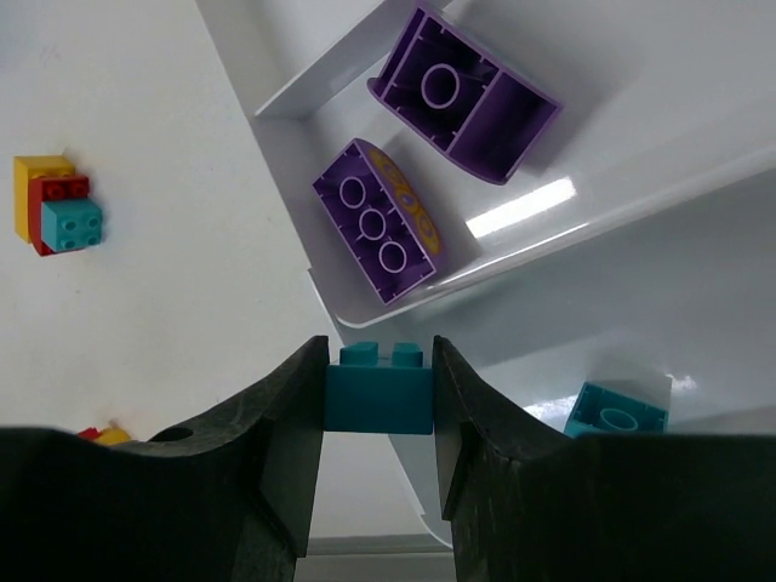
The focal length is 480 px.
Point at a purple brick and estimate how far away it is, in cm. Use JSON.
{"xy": [480, 114], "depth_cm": 14.2}
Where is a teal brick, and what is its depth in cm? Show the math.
Position in the image: (70, 223)
Opposite edges: (72, 200), (72, 249)
Size in pixels = 249 − 200 = 49 px
Actual size ≈ 3.5 cm
Distance from the camera = focal length × actual size ÷ size in pixels = 480 × 3.5 ÷ 49 = 34.3 cm
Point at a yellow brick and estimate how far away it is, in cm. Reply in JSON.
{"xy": [28, 166], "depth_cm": 33.2}
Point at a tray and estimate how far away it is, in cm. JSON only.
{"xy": [667, 120], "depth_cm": 15.3}
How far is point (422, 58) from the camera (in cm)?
15.0
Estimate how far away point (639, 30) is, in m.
0.151
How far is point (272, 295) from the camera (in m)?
0.277
